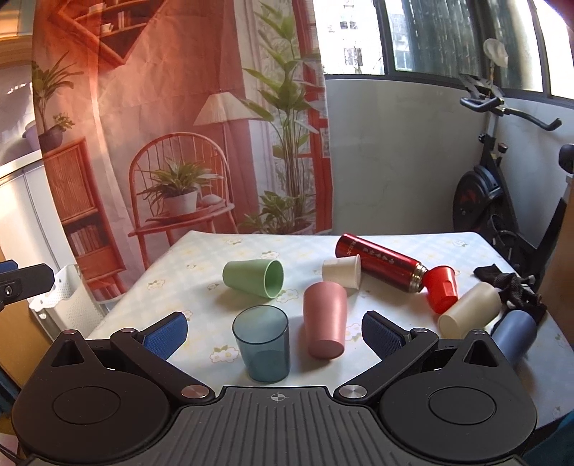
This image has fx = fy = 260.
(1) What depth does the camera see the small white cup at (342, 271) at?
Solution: 468 millimeters
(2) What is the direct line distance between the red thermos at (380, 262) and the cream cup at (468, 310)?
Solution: 196 millimeters
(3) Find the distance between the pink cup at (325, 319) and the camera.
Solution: 357 millimeters
